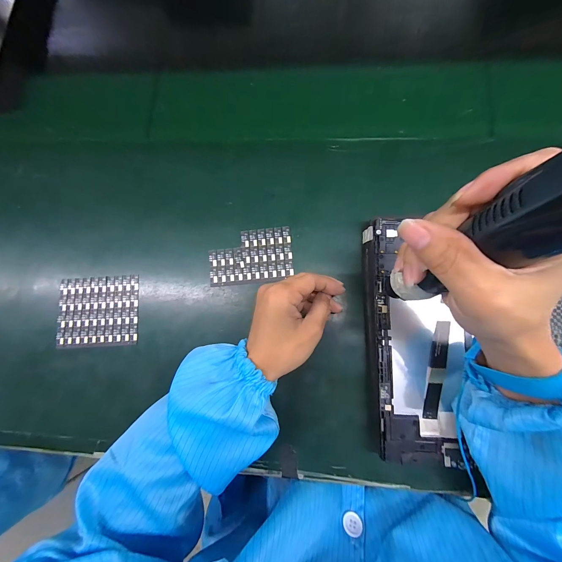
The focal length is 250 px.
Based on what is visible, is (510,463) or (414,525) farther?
(414,525)

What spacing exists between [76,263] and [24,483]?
593mm

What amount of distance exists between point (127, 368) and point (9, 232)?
0.24 m

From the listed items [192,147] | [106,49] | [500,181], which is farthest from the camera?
[106,49]

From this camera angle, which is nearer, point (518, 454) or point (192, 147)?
point (518, 454)

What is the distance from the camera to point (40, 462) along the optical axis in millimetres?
561

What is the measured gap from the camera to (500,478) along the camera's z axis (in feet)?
0.65

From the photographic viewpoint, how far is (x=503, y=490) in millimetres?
197

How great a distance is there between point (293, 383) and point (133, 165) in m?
0.34

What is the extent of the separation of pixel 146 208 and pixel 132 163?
0.06 metres

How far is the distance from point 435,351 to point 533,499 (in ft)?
0.38

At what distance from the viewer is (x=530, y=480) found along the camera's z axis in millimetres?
183

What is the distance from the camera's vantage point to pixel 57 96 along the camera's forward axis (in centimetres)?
41.6

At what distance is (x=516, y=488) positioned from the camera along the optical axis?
18.9 centimetres

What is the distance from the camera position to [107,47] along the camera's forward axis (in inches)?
19.23

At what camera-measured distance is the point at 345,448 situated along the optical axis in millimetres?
275

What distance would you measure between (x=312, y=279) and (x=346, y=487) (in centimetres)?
24.6

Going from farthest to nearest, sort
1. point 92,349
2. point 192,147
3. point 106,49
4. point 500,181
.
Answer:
point 106,49, point 192,147, point 92,349, point 500,181

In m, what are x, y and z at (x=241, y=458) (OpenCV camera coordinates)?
(-0.035, 0.161, 0.225)

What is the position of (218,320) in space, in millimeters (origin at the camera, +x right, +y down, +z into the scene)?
(-73, 46, 292)

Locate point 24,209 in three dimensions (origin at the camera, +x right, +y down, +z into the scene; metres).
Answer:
(-0.340, -0.095, 0.330)

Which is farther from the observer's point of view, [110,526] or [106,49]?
[106,49]

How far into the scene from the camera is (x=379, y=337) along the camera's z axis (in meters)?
0.26
